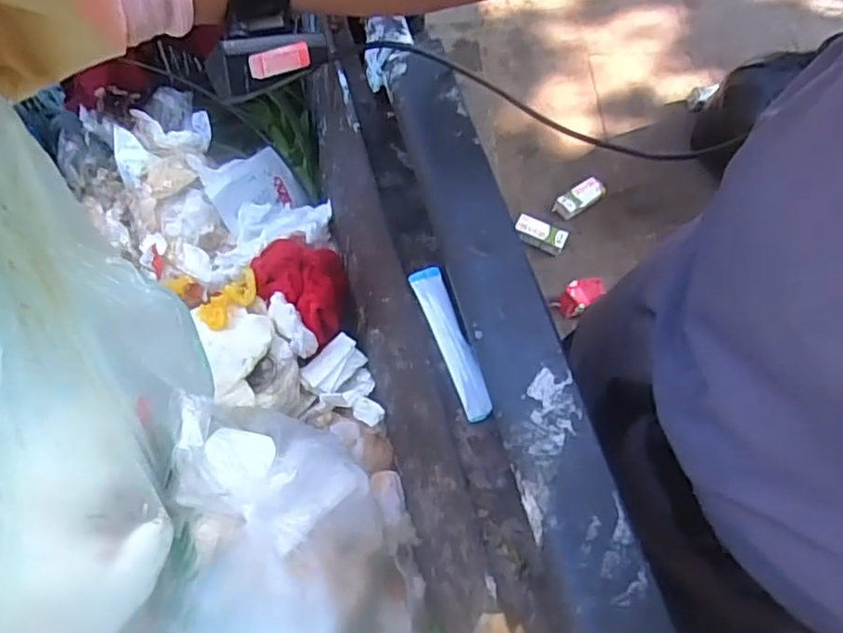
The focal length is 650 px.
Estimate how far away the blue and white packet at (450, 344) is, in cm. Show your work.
Edge pixels: (421, 269), (485, 419)
Actual size ≈ 11.4 cm
Apparent size = √((485 - 421)² + (419 - 269)²) = 163 px
Depth = focal length · actual size / apparent size = 650 · 11.4 / 163 = 45.5 cm
